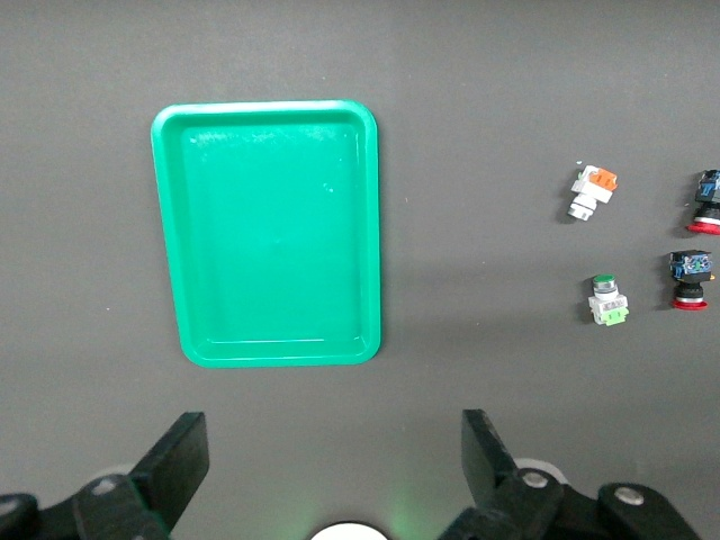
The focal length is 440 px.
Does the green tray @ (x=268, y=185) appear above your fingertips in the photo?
Yes.
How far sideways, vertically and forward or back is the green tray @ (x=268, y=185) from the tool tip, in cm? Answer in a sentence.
Your fingertips get to the green tray if you move the hand 11.0 cm to the left, 14.1 cm up and 39.7 cm forward.
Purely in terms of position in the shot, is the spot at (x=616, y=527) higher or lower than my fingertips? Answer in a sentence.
In the shot, the spot at (x=616, y=527) appears lower than the fingertips.
